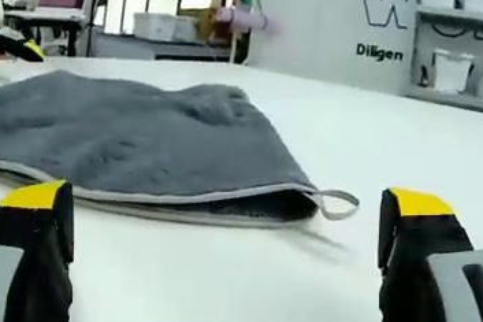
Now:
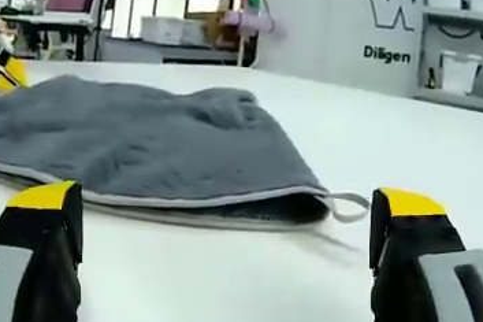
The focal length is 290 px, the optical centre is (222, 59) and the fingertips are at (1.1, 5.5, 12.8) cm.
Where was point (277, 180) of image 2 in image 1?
[265, 176]
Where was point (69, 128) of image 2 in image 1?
[59, 123]
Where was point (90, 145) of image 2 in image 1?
[80, 141]
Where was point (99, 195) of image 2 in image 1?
[87, 190]
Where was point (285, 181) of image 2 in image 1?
[273, 178]
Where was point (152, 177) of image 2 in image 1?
[141, 173]
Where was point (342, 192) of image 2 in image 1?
[331, 189]
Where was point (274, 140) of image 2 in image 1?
[263, 136]
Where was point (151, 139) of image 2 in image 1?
[140, 134]
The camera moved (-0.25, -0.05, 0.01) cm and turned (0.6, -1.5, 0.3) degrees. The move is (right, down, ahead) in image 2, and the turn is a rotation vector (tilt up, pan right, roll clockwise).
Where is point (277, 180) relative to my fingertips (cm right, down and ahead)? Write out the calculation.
In image 1: (265, 176)
Lens distortion: too large to triangulate
Depth ≈ 19.3 cm
Right of the camera ≈ 3.9 cm
Down from the camera ≈ 8.6 cm
From the fingertips = (right, down, depth) - fingertips = (3.9, 8.6, 19.3) - (1.1, 5.5, 12.8) = (2.8, 3.1, 6.5) cm
Is that point where the fingertips would close? no
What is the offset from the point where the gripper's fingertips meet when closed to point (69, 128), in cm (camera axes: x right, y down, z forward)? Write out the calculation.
In image 1: (59, 123)
Lens distortion: too large to triangulate
Depth ≈ 23.7 cm
Right of the camera ≈ -14.2 cm
Down from the camera ≈ 6.3 cm
From the fingertips = (right, down, depth) - fingertips = (-14.2, 6.3, 23.7) - (1.1, 5.5, 12.8) = (-15.3, 0.8, 10.9) cm
Is that point where the fingertips would close? no
